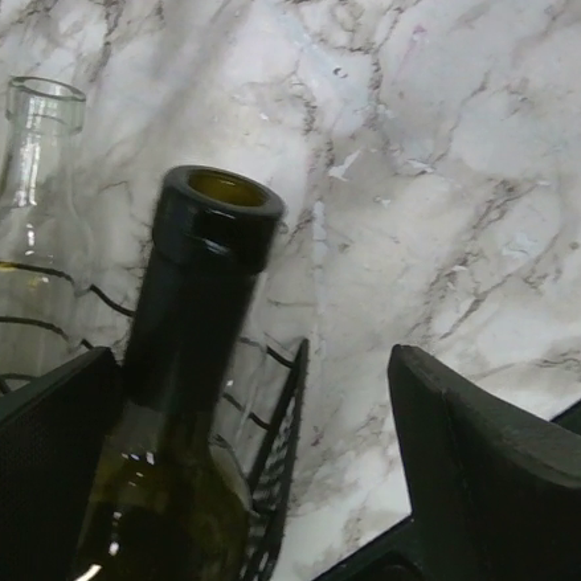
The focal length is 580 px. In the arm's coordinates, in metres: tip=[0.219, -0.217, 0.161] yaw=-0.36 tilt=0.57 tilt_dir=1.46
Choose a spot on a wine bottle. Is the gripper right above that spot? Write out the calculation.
Wine bottle: pixel (163, 539)
Spot straight below the gripper: (307, 228)
Offset right in the image ≈ -0.020 m
Offset up in the image ≈ -0.045 m
Image right, in the arm's axes = (cos(yaw), sin(yaw)) = (cos(-0.36), sin(-0.36)) = (0.936, -0.352)
Image up, in the arm's axes = (-sin(yaw), cos(yaw)) = (0.352, 0.936)
Move = offset right · image right + offset up · image up = -0.020 · (0.936, -0.352) + (-0.045) · (0.352, 0.936) = (-0.035, -0.035) m
Target = tip + move = (0.219, -0.217) + (-0.035, -0.035) = (0.184, -0.252) m
Distance to move = √((-0.035)² + (-0.035)²) = 0.049 m
Lined up (within 0.02 m)? 0.049 ≥ 0.02, so no
